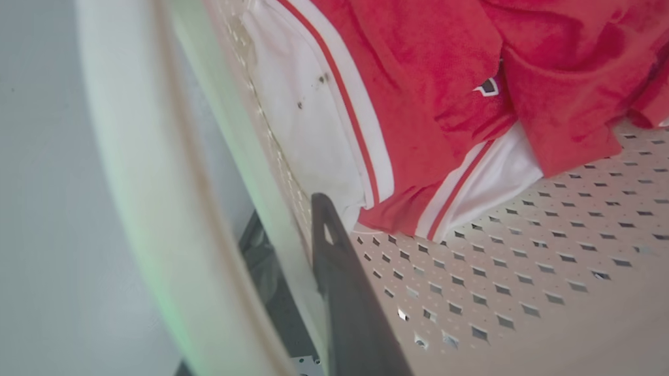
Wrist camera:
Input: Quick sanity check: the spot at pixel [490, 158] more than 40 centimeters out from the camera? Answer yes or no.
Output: No
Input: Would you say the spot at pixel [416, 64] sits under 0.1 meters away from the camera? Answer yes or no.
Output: No
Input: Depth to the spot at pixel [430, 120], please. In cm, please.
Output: 17.8 centimeters
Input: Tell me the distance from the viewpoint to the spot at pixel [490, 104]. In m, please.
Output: 0.190 meters
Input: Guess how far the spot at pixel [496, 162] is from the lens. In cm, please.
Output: 20.7 centimeters
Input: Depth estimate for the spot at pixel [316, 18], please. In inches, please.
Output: 6.4 inches
